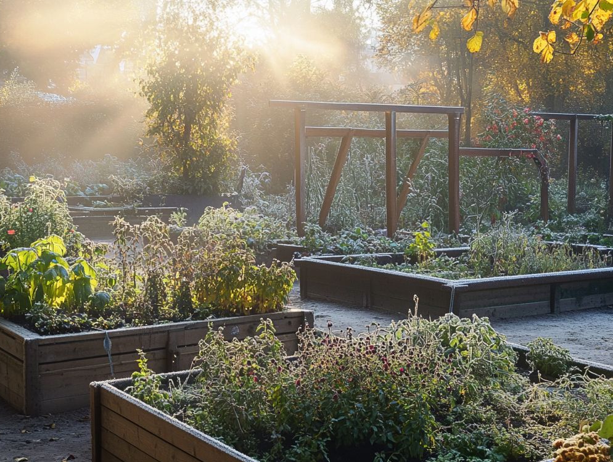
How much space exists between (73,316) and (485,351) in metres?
2.60

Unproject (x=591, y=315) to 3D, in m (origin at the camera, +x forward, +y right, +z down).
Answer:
(7.56, 2.75, 0.82)

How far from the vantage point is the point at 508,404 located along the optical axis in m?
3.52

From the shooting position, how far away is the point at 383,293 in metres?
7.56

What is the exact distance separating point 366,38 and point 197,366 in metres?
35.7

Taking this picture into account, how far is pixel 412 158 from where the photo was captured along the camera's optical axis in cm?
1284

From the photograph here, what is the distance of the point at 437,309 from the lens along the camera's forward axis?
694cm

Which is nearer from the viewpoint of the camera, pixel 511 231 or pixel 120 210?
pixel 511 231

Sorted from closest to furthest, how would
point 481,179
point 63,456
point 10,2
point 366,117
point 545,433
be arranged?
point 545,433 < point 63,456 < point 481,179 < point 366,117 < point 10,2

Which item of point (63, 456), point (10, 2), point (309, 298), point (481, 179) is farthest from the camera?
point (10, 2)

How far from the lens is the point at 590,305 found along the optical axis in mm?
7929

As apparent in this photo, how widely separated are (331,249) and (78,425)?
5.23 m

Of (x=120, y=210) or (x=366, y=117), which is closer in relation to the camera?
(x=120, y=210)

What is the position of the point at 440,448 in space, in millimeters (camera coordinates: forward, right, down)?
(3144, 537, 872)

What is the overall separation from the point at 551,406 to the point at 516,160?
973 centimetres

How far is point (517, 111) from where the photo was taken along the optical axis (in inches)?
533

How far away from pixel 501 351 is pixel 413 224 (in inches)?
303

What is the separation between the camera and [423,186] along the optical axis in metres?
12.3

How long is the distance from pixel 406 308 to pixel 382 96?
14.8 metres

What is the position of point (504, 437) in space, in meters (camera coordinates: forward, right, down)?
(3.13, 0.79, 0.83)

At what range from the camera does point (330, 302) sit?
8083mm

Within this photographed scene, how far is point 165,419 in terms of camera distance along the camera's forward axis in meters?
3.11

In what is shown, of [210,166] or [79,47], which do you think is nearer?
[210,166]
